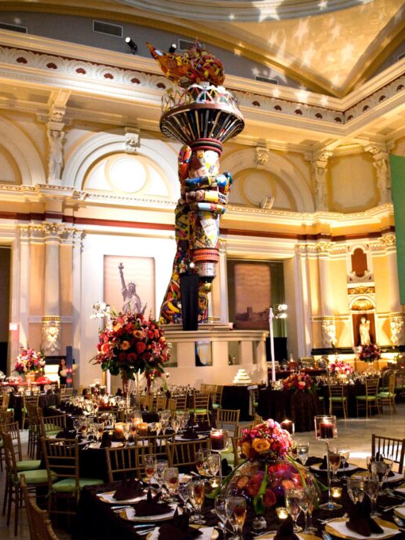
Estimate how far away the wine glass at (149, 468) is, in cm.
310.7
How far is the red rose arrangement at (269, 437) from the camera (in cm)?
283.0
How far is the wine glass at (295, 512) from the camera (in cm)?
239.3
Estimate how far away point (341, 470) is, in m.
3.559
